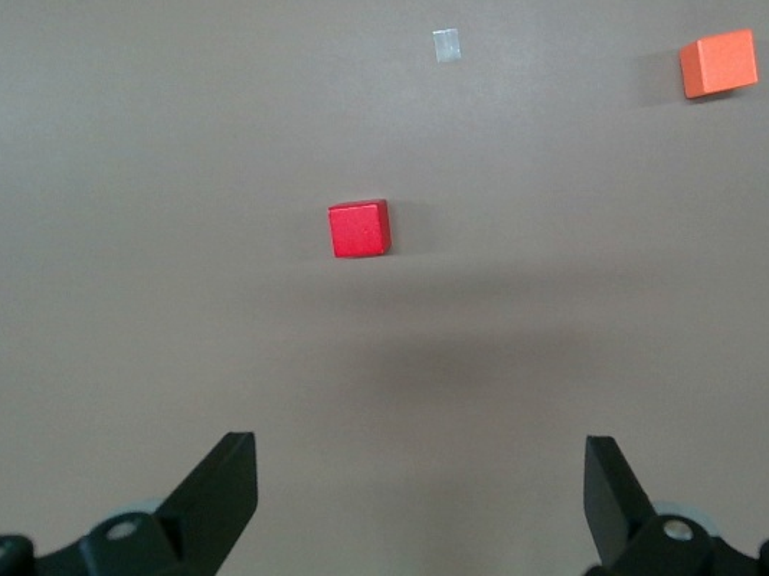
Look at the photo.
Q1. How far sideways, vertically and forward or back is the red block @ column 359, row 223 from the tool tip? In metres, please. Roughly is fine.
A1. Left by 0.09 metres, up by 0.04 metres, forward by 0.38 metres.

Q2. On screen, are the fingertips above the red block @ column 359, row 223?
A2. No.

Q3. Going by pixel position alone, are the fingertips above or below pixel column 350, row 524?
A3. Above.

